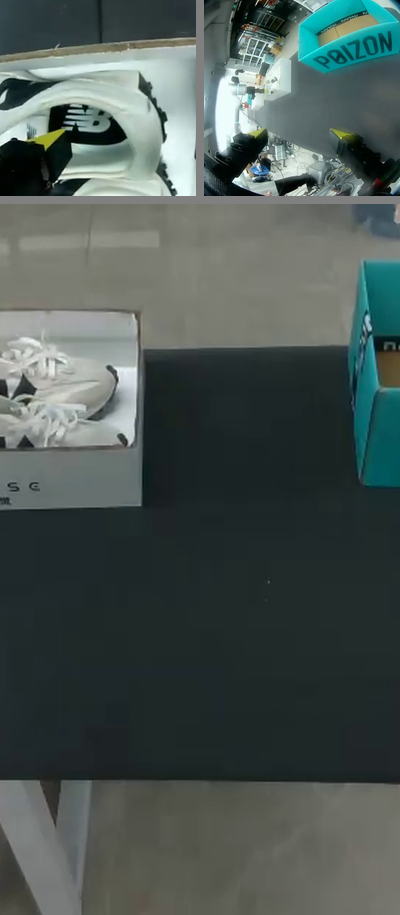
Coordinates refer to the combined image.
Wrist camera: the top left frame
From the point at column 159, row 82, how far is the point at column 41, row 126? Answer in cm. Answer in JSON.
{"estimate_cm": 13.7}
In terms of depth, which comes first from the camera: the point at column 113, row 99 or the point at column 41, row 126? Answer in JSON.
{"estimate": "point at column 113, row 99"}
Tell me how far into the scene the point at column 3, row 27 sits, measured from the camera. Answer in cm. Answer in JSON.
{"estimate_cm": 22.2}
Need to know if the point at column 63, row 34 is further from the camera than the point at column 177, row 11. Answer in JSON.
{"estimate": true}
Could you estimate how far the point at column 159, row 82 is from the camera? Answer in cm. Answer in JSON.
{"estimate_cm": 20.2}
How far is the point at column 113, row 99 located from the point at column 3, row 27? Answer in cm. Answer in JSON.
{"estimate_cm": 19.9}
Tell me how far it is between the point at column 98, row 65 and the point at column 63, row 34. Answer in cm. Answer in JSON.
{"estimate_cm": 6.0}
